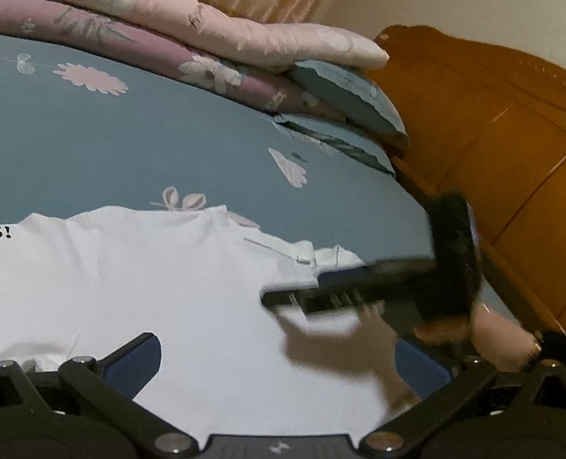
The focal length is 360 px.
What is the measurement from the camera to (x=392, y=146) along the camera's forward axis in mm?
1140

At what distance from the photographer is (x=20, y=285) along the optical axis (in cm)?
18.3

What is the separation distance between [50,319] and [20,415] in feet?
0.493

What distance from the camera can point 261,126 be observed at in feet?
2.590

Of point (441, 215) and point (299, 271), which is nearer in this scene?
point (441, 215)

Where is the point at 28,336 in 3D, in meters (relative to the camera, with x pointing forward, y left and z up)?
(0.161, 0.146, -0.059)

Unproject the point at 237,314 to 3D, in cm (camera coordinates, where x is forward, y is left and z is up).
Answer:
(27.3, 3.6, -6.6)

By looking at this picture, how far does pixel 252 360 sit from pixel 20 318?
16.0 centimetres

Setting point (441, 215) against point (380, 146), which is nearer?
point (441, 215)

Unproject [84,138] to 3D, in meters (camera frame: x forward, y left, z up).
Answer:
(0.368, 0.233, 0.111)

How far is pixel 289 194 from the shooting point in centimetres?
52.9

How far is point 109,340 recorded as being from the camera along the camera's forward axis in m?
0.194

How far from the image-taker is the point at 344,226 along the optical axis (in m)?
0.548

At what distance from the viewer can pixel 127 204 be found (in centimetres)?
31.6

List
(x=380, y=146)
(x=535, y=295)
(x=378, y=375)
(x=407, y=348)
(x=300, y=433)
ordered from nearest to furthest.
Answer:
(x=407, y=348)
(x=300, y=433)
(x=378, y=375)
(x=535, y=295)
(x=380, y=146)

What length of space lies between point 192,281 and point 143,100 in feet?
1.387

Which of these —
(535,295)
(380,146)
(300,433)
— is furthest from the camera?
(380,146)

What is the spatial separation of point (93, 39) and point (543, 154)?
1140 mm

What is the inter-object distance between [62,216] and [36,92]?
28.5 cm

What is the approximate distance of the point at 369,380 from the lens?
0.286 meters

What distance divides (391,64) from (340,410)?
1434mm

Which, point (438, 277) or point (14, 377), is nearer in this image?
point (14, 377)

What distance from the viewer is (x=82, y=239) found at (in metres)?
0.247
